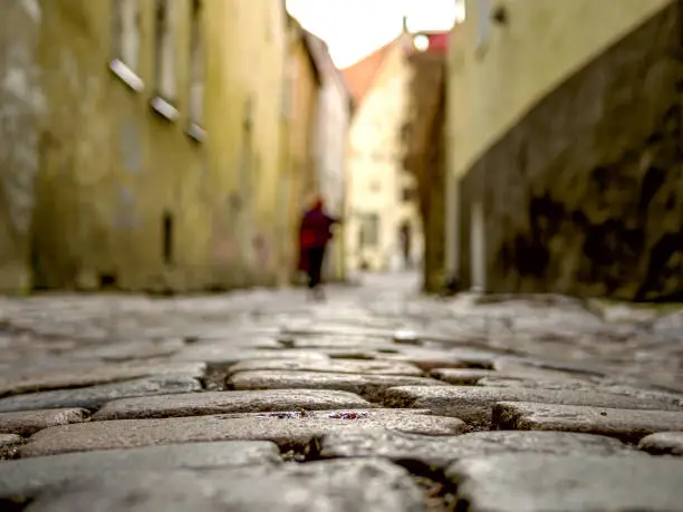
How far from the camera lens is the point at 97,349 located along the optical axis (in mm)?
3559

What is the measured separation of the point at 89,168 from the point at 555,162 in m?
3.79

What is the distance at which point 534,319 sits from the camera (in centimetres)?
578

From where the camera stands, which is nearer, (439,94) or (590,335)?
(590,335)

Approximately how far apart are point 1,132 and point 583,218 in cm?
411

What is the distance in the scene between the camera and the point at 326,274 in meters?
25.1

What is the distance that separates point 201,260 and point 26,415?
29.5 ft

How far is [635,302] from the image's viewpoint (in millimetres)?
5387

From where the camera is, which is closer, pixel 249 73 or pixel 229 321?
pixel 229 321

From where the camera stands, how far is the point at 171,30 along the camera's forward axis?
9188 mm

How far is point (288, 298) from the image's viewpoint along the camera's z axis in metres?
11.2

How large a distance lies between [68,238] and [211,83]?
17.7ft

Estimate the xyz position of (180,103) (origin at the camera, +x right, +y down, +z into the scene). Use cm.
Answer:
(-183, -174, 963)

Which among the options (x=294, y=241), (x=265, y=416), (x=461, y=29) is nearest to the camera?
(x=265, y=416)

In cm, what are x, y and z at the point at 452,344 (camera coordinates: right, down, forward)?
(52, 42, 399)

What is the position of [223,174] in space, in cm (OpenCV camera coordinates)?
(-170, -118, 1227)

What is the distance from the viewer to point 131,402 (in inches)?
80.6

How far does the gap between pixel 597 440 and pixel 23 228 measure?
5086 mm

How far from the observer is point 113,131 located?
23.8ft

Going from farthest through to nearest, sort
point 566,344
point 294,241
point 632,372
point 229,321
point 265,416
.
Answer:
point 294,241 → point 229,321 → point 566,344 → point 632,372 → point 265,416

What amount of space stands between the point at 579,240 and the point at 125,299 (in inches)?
145

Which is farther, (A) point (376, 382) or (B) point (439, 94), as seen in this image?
(B) point (439, 94)

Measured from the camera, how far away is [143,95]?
8.12 meters
